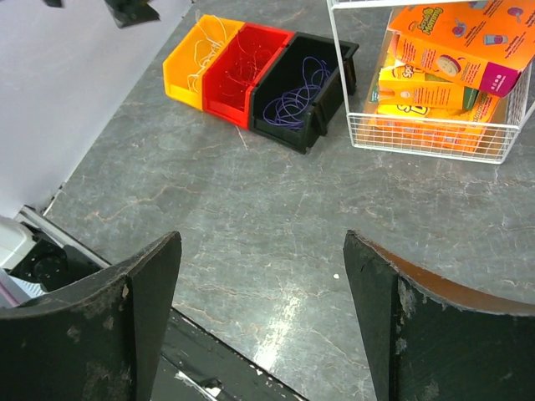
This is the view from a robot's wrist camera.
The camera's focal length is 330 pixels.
Q1. right of the claw: the orange box seen at (476, 45)?
a) No
b) Yes
A1. b

Q2. How far does the arm still need to advance before the fingertips are even with the orange box seen at (476, 45)?
a) 12.5 centimetres
b) 26.5 centimetres
A2. b

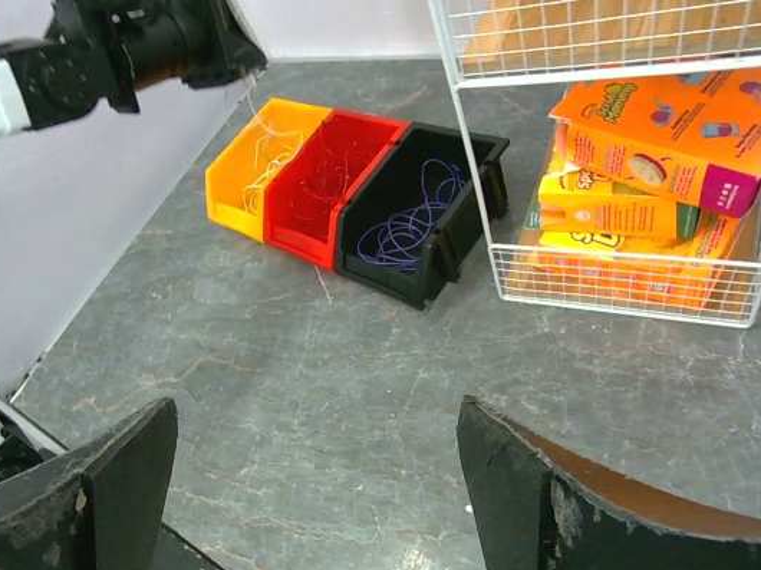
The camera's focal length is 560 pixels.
Q3. right of the claw: the orange box seen at (697, 139)?
a) Yes
b) No
A3. a

Q4. How far does the arm still need to advance before the fingertips are even with the orange box seen at (697, 139)?
a) 26.3 centimetres
b) 16.9 centimetres
A4. a

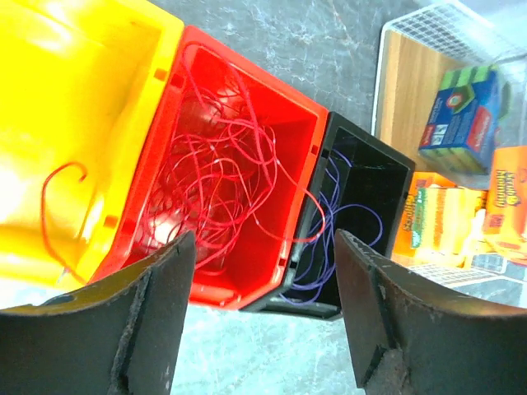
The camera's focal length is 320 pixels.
Q5. right of the claw: the black plastic bin seen at (377, 181)?
a) No
b) Yes
A5. b

Q6. How far does the arm still need to advance before the fingertips are even with the orange box seen at (504, 226)?
a) 33.7 centimetres
b) 5.1 centimetres
c) 9.5 centimetres
d) 17.9 centimetres
A6. c

